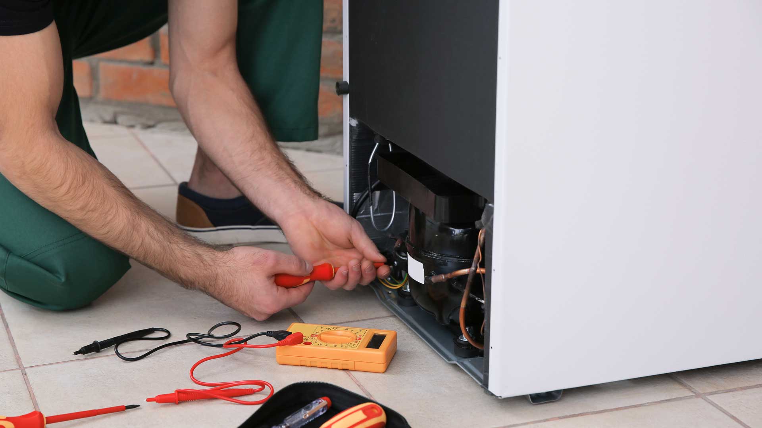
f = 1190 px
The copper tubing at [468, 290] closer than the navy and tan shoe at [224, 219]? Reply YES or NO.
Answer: YES.
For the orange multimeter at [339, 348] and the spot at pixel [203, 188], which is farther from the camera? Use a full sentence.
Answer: Of the orange multimeter at [339, 348] and the spot at pixel [203, 188], the one farther from the camera is the spot at pixel [203, 188].
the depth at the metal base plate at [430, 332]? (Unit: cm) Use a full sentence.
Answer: The estimated depth of the metal base plate at [430, 332] from the camera is 135.4 cm.
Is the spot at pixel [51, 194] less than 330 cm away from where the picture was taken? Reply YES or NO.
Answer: YES.
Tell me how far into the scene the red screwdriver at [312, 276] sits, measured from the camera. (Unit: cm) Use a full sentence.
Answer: The red screwdriver at [312, 276] sits 139.0 cm from the camera.
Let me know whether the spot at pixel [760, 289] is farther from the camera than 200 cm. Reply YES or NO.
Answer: NO.
